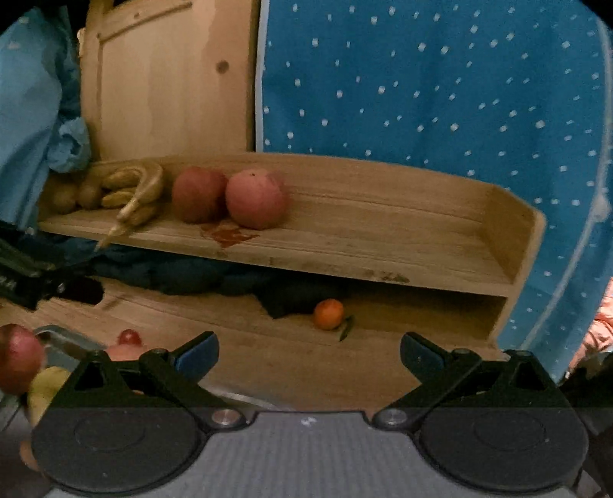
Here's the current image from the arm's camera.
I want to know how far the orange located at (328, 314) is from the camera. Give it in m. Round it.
0.25 m.

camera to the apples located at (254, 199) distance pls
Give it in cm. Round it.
26 cm.

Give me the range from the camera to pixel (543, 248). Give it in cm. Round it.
25 cm.

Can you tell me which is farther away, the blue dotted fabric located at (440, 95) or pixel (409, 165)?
Pixel (409, 165).

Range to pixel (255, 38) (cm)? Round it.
25 cm.

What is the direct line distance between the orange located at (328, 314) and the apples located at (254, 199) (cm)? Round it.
13 cm.

